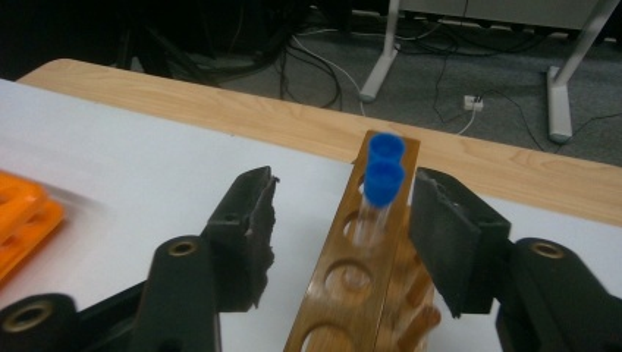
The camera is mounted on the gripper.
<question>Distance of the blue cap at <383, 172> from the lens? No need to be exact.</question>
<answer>13 cm</answer>
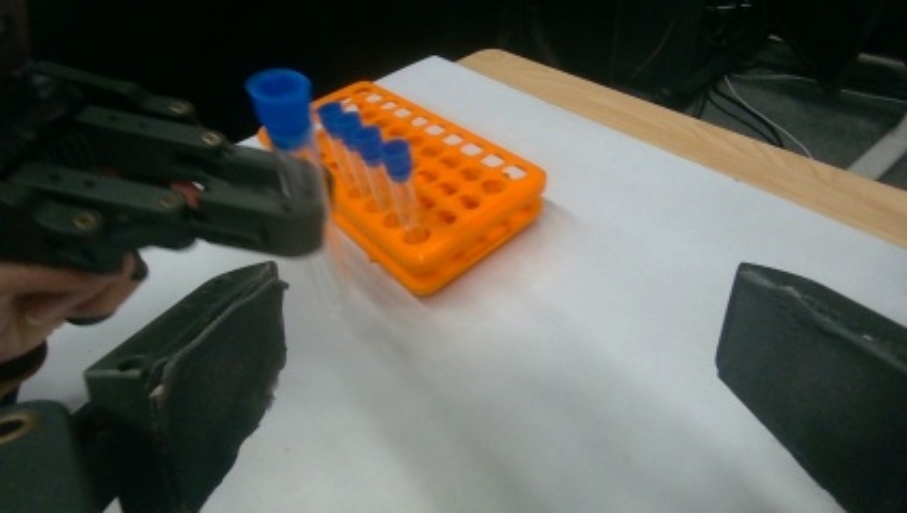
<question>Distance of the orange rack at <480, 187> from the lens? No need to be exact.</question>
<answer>32 cm</answer>
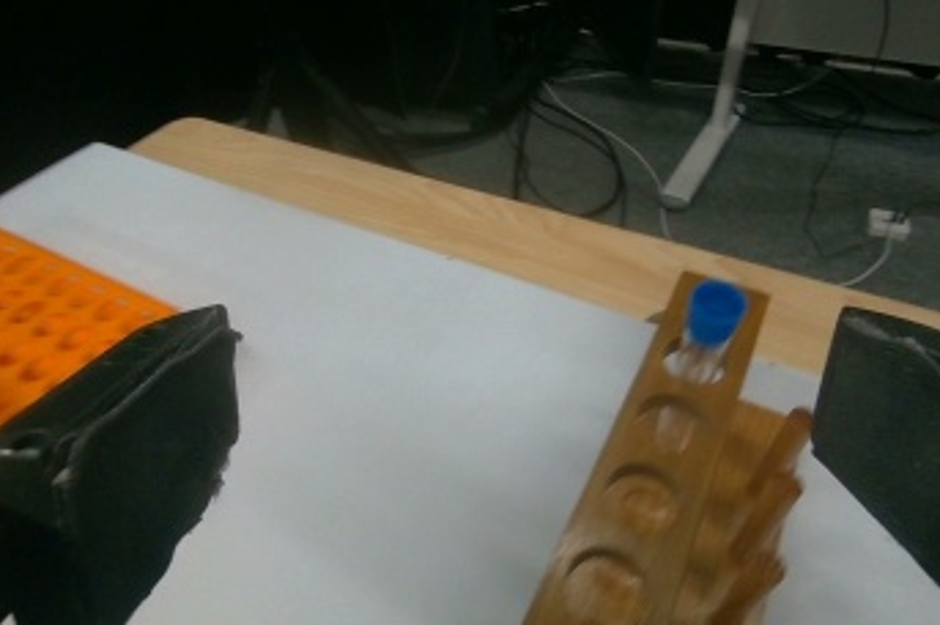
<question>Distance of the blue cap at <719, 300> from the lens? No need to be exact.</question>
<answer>18 cm</answer>
